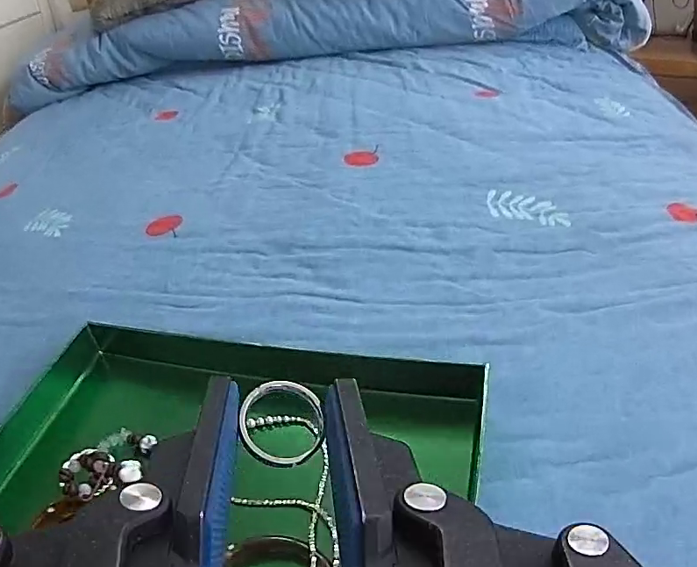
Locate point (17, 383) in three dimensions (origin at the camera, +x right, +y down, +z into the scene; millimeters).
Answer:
(-270, 88, 382)

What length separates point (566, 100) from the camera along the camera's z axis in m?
0.788

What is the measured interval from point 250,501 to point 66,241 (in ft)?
1.404

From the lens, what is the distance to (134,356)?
39.3 cm

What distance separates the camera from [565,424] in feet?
1.042

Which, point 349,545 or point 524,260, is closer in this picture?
point 349,545

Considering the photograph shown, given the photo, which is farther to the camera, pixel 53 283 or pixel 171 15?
pixel 171 15

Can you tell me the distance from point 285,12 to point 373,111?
45.3 cm

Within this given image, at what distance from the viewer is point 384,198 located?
57.1 centimetres

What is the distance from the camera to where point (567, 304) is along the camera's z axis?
0.412 m

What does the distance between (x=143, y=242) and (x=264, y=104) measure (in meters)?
0.440

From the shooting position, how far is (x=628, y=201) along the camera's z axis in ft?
1.735

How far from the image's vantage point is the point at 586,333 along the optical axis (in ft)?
1.251

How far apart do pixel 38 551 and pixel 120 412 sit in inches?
12.58

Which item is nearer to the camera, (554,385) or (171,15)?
(554,385)

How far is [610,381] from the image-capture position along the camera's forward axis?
34.0 cm

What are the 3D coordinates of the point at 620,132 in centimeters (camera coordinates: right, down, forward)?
(38.9, -20.3, 67.4)
